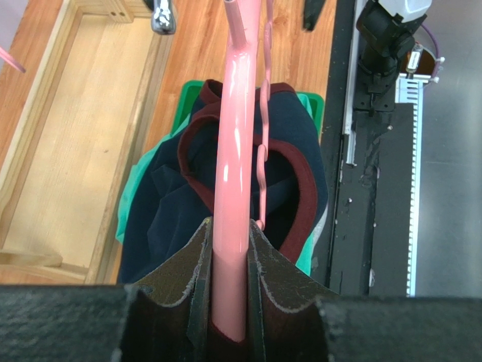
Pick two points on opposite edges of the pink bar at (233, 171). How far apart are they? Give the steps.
Actual span ≈ 1.2 cm
Edges: (216, 170), (251, 172)
Span in the image = √((251 − 216)² + (172 − 170)²) = 35 px
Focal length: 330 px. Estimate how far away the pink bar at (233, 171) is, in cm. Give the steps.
Distance from the camera = focal length × actual span / span in the image = 330 × 1.2 / 35 = 11.3 cm
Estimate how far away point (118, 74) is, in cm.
67.9
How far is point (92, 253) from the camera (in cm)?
58.5
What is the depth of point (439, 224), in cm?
52.7
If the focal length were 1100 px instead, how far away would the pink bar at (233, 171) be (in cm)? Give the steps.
Distance from the camera = focal length × actual span / span in the image = 1100 × 1.2 / 35 = 37.7 cm
